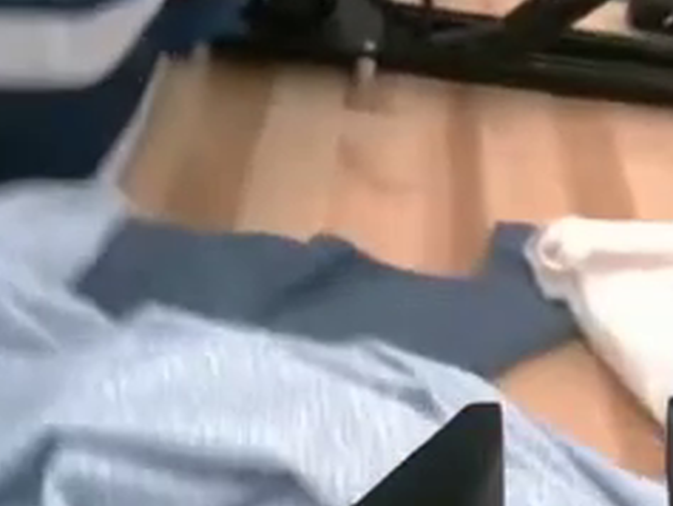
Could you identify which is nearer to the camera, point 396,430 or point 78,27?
point 396,430

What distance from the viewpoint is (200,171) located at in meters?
0.53

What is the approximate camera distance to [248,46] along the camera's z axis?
632 millimetres

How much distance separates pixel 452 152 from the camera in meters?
0.56

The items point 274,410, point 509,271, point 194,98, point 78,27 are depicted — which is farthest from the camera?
point 194,98

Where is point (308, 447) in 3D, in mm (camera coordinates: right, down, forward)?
(-6, 47, 227)

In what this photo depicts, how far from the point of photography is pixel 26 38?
36.6 cm

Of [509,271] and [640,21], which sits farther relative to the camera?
[640,21]

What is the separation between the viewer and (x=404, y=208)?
1.678 ft

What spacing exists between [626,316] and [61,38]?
26.3cm

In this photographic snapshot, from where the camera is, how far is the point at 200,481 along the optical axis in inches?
9.08

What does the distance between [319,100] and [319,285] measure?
18.5 cm

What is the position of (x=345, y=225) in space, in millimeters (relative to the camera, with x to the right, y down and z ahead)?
(6, -14, 496)

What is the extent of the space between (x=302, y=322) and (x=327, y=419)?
0.19 m

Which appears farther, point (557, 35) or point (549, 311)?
point (557, 35)

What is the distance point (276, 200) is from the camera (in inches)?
20.09

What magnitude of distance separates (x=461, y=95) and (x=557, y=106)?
0.07 meters

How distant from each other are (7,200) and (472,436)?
0.35m

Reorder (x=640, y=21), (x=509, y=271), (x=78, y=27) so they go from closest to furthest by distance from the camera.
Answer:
(x=78, y=27) < (x=509, y=271) < (x=640, y=21)

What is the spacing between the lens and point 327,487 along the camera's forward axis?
0.724 ft

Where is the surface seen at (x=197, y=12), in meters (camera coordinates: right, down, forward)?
(-0.082, -0.148, 0.598)

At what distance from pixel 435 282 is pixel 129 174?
0.584 feet

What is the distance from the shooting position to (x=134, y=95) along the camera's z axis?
455 millimetres
